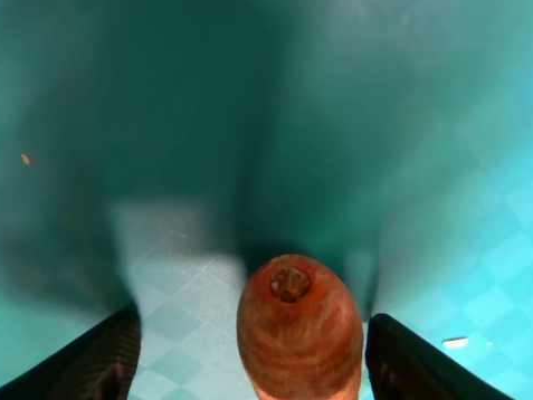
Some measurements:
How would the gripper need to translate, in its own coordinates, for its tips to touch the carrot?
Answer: The carrot is 1.0 centimetres to the right, 1.8 centimetres up and 1.7 centimetres back.
